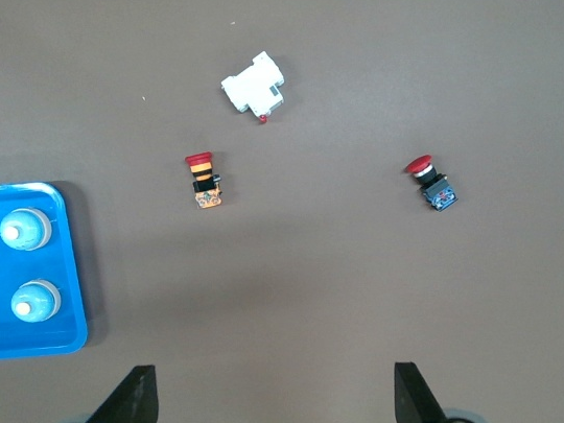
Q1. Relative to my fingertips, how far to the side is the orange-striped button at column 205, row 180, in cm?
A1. It's 12.3 centimetres to the left.

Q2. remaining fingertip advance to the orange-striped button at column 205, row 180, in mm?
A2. The orange-striped button at column 205, row 180 is 422 millimetres ahead.

